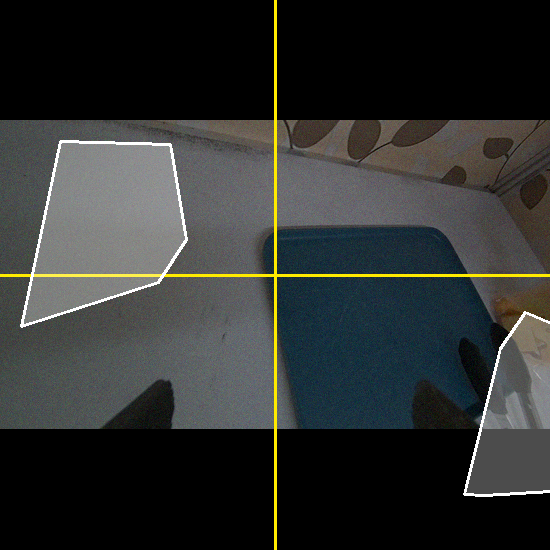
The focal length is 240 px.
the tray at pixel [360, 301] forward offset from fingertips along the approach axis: 7.9 in
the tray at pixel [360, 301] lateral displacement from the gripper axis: Right 3.6 in
